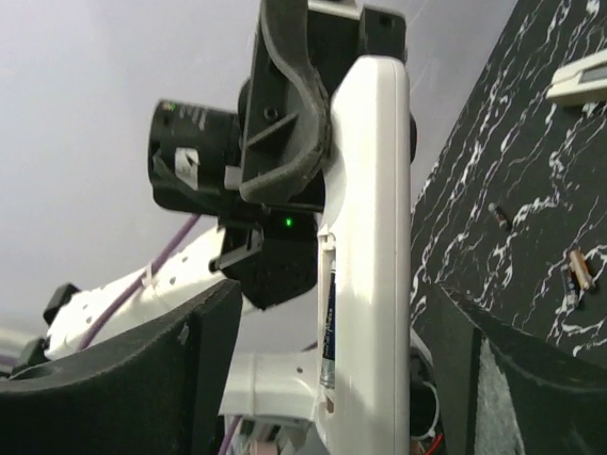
Operator: How far off is the spot at pixel (385, 334) from whoever took this picture? (in cm) Round it. Reply in plain English.
Robot: 13 centimeters, roughly.
Operator: How far off is the spot at pixel (496, 286) from whoever took this picture? (in cm) Round it. Reply in plain English.
Robot: 51 centimeters, roughly.
Operator: How far off is the spot at pixel (434, 158) from whoever took this picture? (in cm) Round it. Reply in plain English.
Robot: 76 centimeters, roughly.
Operator: How far off is the spot at pixel (377, 113) from whoever took this picture? (in cm) Round it. Reply in plain English.
Robot: 13 centimeters, roughly.
Operator: How far off is the spot at pixel (602, 241) from whoever took this picture? (in cm) Round it. Reply in plain English.
Robot: 40 centimeters, roughly.
Operator: How far off is the spot at pixel (463, 431) from whoever took this picture? (in cm) Round it. Reply in plain English.
Robot: 10 centimeters, roughly.
Operator: Estimate depth: the spot at pixel (269, 128). (in cm) Round it. Reply in plain English.
Robot: 20 centimeters, roughly.
